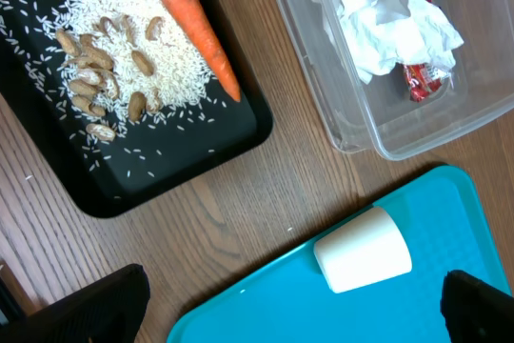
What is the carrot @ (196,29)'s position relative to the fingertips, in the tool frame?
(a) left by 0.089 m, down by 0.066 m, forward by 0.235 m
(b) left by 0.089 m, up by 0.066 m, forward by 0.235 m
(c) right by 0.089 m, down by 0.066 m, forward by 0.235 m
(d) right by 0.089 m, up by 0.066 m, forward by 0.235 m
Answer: b
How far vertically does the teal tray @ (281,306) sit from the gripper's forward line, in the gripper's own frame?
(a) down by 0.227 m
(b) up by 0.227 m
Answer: a
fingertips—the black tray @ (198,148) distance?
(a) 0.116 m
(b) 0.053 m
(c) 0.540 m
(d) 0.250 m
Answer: d
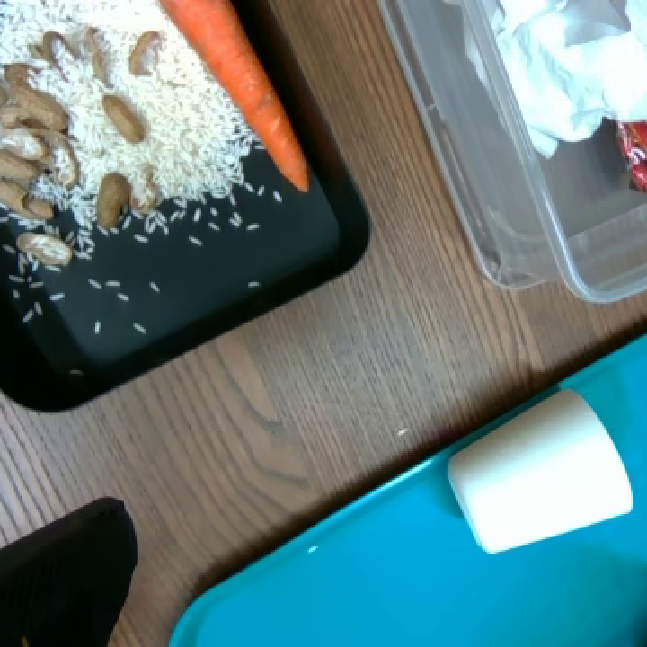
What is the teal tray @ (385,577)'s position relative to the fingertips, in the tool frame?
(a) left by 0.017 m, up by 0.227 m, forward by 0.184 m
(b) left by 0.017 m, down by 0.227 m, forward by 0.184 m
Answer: b
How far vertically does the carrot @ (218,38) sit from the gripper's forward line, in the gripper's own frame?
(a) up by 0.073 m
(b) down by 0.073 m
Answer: a
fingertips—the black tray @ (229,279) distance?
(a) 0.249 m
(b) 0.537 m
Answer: a
